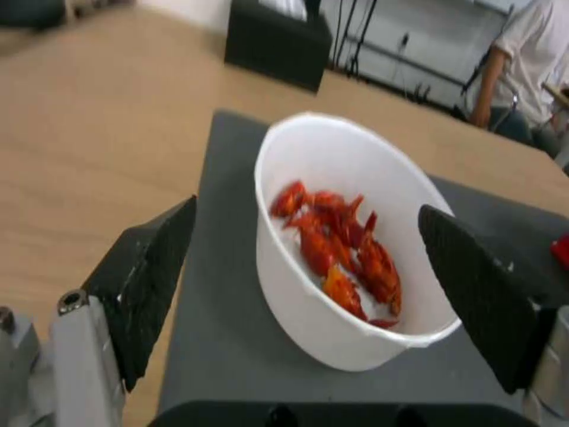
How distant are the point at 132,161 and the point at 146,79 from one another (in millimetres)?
164

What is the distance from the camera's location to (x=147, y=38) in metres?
0.556

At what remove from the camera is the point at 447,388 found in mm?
328

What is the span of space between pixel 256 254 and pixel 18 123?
323 millimetres

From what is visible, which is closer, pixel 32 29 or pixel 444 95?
pixel 32 29

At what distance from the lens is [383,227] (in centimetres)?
37.5

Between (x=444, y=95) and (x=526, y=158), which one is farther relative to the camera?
(x=444, y=95)

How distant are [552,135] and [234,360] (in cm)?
216.3

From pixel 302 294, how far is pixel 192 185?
0.212 m

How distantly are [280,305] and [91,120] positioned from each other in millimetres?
326

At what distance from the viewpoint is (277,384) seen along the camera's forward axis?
0.275 m

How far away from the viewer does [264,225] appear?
25.4cm

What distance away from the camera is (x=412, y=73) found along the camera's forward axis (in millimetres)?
2993

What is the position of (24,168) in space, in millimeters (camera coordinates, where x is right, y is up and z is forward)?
(-295, 38, 322)

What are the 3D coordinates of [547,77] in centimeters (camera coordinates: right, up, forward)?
(156.9, 60.8, 173.1)

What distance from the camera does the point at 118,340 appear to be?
7.7 centimetres

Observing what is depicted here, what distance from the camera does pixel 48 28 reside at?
0.468 m

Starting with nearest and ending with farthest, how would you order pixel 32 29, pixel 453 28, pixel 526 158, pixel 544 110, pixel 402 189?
1. pixel 402 189
2. pixel 32 29
3. pixel 526 158
4. pixel 544 110
5. pixel 453 28

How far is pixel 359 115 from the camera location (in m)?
0.638

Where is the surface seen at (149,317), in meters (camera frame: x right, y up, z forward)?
(-0.043, -0.024, 0.090)

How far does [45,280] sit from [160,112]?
0.244 meters

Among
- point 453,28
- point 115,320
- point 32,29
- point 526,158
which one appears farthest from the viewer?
point 453,28

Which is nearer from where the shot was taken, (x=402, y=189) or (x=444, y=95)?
(x=402, y=189)
